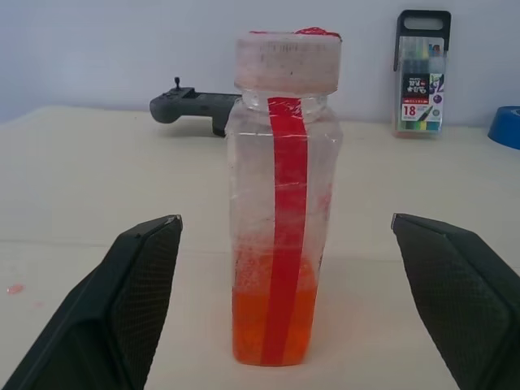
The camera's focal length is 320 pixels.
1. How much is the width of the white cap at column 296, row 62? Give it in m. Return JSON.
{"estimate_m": 0.019}
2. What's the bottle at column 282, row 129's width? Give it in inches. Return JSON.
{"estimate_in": 1.5}
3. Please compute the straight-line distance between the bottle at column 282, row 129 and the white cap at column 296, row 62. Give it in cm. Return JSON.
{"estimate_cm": 2.3}
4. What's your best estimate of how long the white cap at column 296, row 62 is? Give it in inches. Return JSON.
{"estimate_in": 1.4}
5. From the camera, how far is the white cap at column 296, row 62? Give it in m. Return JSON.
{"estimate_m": 0.108}
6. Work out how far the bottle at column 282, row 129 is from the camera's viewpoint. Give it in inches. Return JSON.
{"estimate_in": 4.4}
